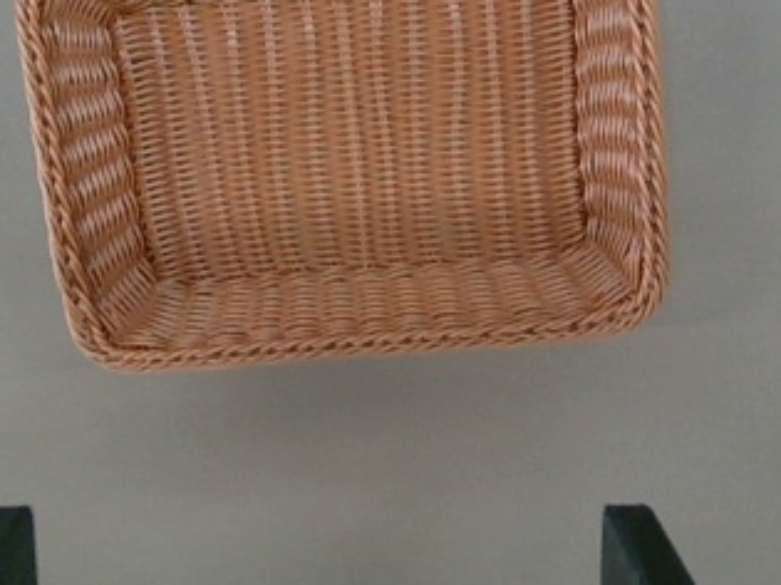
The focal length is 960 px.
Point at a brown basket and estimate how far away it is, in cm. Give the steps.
Location: (355, 130)
Edge pixels: (41, 163), (658, 109)
Span in the image = √((658 − 41)² + (163 − 109)²) = 619 px
True span ≈ 34.0 cm
Distance = focal length × true span ÷ span in the image = 960 × 34.0 ÷ 619 = 52.7 cm
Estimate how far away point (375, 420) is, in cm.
61.3
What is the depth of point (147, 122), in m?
0.582
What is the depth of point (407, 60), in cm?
57.4
